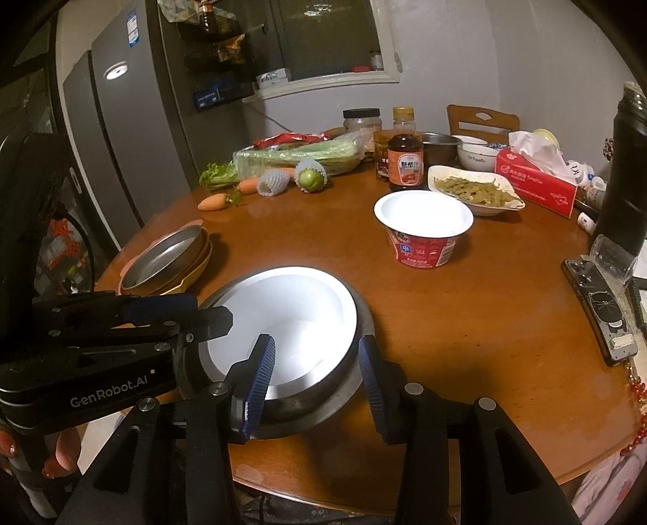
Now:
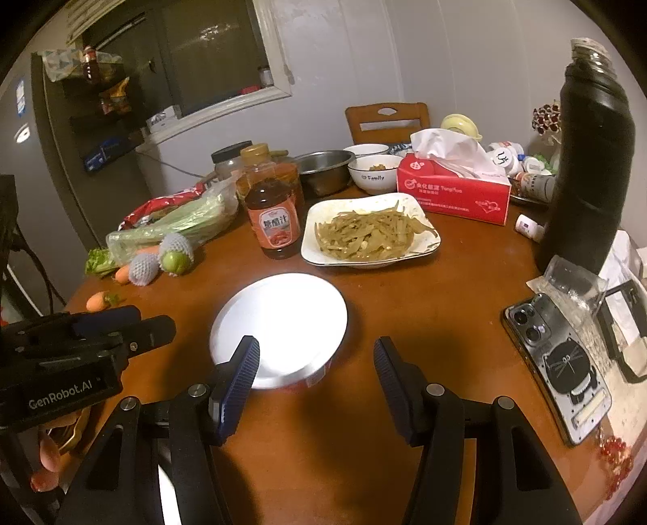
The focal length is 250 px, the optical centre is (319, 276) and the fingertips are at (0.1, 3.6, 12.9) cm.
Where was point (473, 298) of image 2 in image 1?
[544, 250]
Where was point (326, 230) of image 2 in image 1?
[442, 184]
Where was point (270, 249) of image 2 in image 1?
[399, 185]
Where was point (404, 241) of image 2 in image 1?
[498, 204]
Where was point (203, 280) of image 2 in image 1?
[334, 199]
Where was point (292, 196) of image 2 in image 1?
[422, 151]
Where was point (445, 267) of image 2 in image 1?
[525, 229]
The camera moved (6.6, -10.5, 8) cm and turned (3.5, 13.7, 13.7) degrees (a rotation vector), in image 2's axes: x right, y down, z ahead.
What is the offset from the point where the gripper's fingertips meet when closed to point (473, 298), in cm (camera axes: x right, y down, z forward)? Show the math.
Match in image 1: (544, 250)
Lens distortion: too large to triangulate
Depth by eye: about 22.2 cm
Right of the camera: about 16.0 cm
Down from the camera: about 2.3 cm
From the fingertips = (right, down, depth) - fingertips = (16.0, 2.3, 22.2) - (0.1, 3.6, 12.9) = (15.9, -1.3, 9.3) cm
Between the fingers? no
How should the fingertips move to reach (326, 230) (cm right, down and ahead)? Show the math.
Match in image 1: (442, 184)
Lens distortion: too large to triangulate
Depth by eye: about 33.6 cm
Right of the camera: about 1.1 cm
Down from the camera: about -6.3 cm
From the fingertips = (right, down, depth) - fingertips = (1.1, -6.3, 33.6) - (0.1, 3.6, 12.9) = (1.0, -9.9, 20.7) cm
Between the fingers? no
